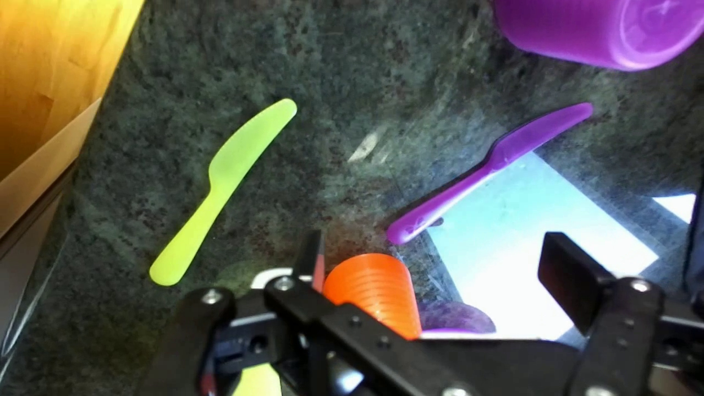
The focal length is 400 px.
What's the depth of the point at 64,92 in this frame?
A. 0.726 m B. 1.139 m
B

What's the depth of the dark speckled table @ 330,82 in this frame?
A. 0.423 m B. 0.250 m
B

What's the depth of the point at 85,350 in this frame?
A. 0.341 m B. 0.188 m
A

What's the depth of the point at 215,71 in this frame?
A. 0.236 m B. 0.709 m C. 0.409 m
A

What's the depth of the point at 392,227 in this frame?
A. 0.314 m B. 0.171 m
A

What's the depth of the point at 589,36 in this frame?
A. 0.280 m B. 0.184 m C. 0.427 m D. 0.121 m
B

